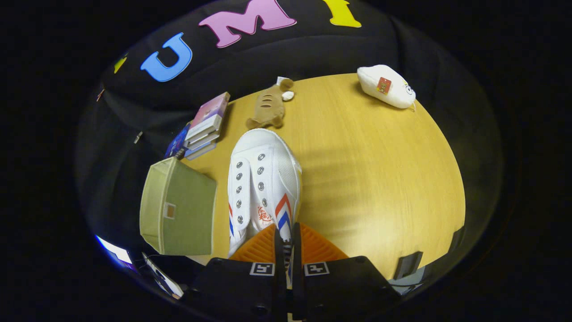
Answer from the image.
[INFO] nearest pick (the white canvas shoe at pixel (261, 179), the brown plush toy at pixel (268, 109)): white canvas shoe
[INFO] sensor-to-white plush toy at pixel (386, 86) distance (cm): 25.7
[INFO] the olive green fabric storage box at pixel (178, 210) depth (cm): 25.5
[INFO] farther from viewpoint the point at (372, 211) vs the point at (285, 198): point at (372, 211)
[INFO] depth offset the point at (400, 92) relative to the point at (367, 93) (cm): -9.9
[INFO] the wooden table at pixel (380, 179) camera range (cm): 26.4
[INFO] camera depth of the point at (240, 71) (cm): 50.8
